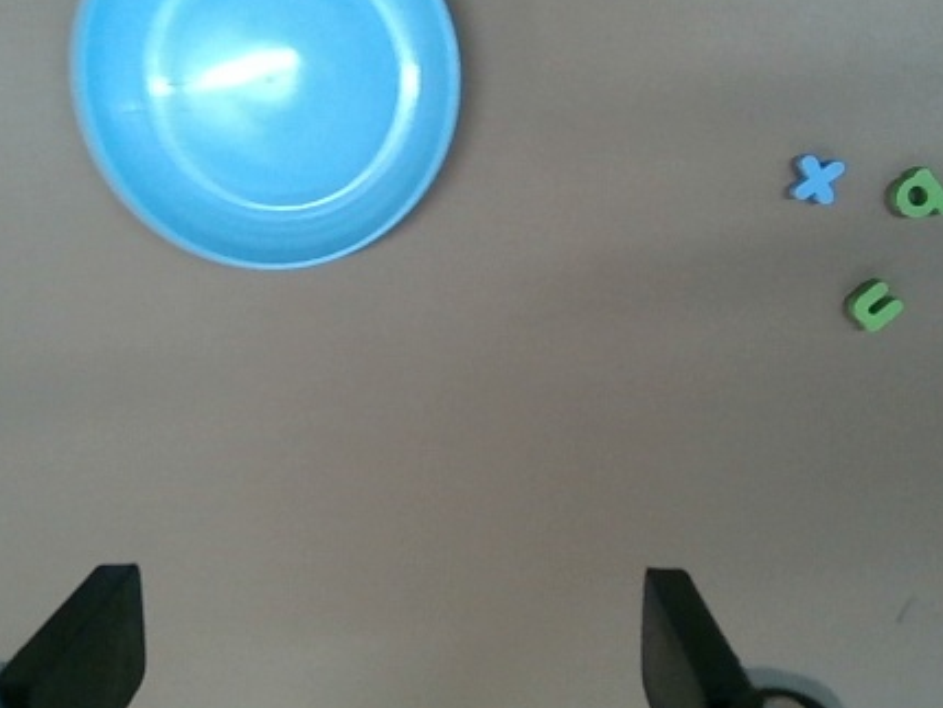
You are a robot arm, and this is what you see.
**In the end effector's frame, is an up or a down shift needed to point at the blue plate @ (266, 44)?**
Shift up.

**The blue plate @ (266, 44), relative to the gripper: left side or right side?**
The answer is left.

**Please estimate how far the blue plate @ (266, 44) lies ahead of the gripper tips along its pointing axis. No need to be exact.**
That'd be 0.31 metres.

